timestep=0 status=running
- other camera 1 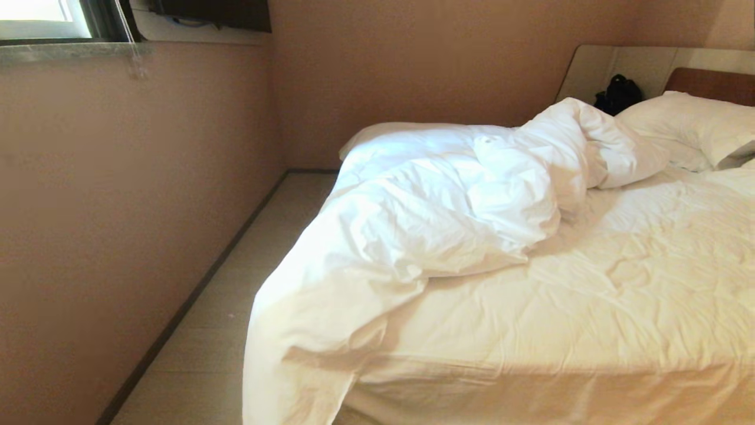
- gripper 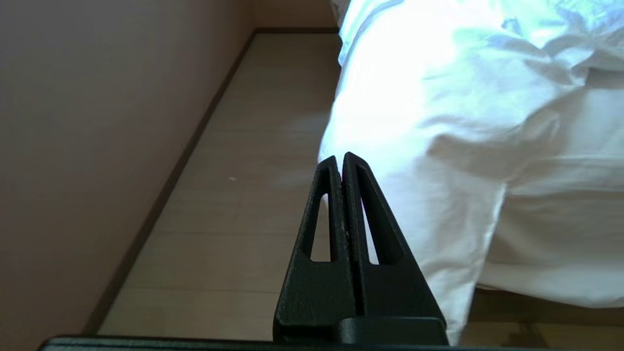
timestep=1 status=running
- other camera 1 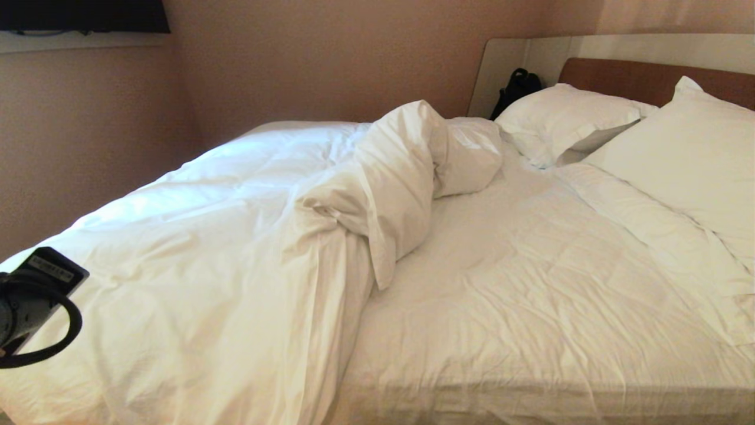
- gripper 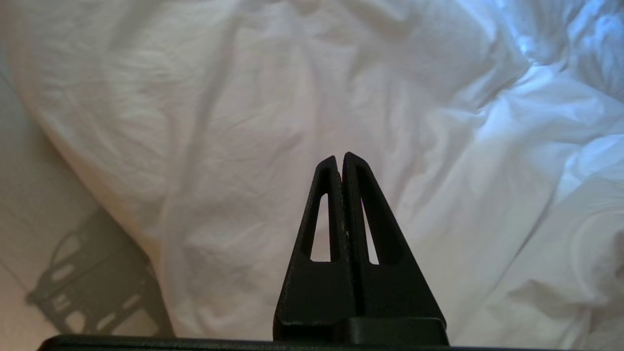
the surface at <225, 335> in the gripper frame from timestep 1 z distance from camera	0.28 meters
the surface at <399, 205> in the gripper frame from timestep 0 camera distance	0.36 meters
